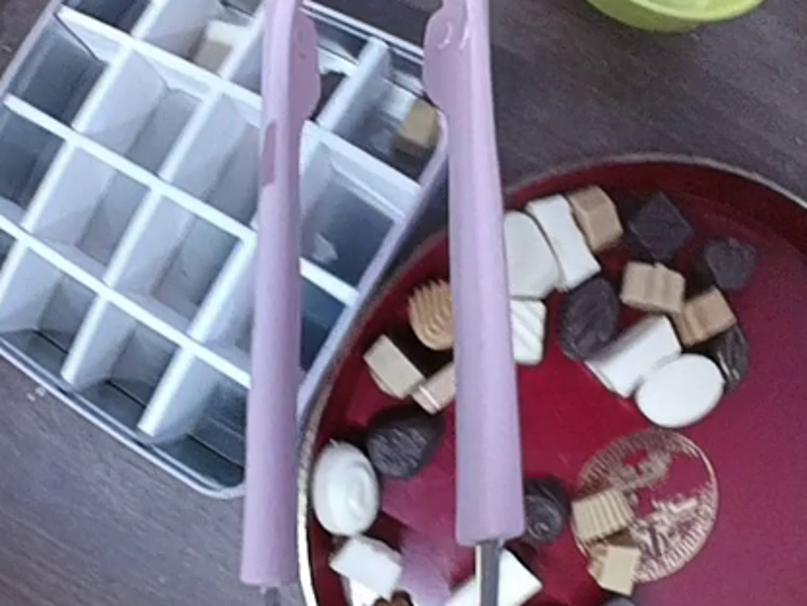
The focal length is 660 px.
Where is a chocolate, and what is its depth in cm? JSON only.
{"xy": [588, 311], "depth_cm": 25.7}
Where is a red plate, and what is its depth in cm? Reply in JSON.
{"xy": [800, 478], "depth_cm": 26.3}
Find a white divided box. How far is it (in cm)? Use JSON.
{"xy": [90, 239], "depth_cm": 28.6}
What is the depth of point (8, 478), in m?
0.294
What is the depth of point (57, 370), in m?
0.255
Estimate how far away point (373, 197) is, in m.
0.266
